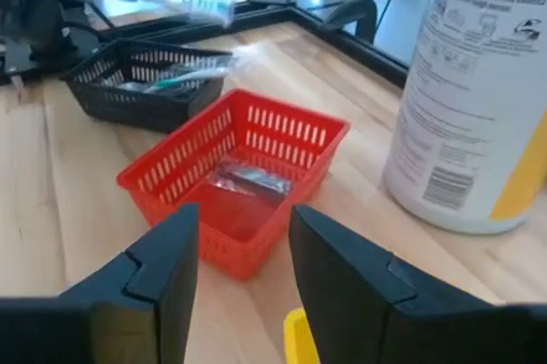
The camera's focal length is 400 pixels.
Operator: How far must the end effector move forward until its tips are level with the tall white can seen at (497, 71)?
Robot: Roughly 126 mm.
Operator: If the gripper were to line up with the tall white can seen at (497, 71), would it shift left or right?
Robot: Right.
